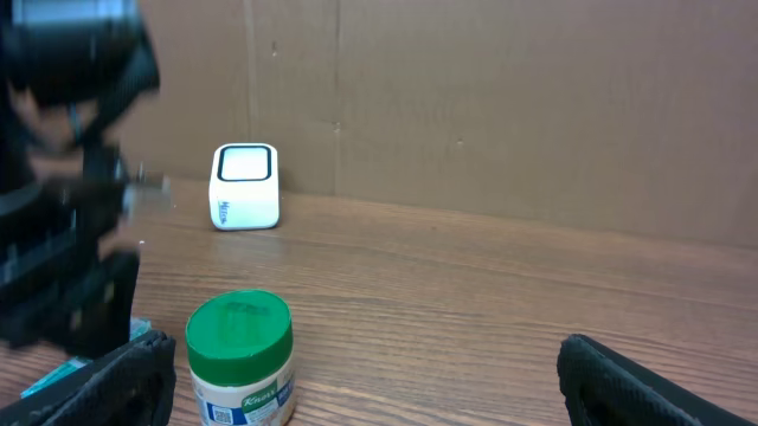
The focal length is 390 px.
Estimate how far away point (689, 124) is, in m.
0.519
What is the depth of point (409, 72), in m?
0.560
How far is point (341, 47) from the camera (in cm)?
56.4
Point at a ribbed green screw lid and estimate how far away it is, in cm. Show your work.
Location: (241, 323)
Edges: (187, 343), (291, 332)
Apparent size = sqrt((291 - 187)^2 + (343 - 332)^2) = 105 px
Actual size: about 6.1 cm
Depth = focal length * actual size / apparent size = 390 * 6.1 / 105 = 22.7 cm
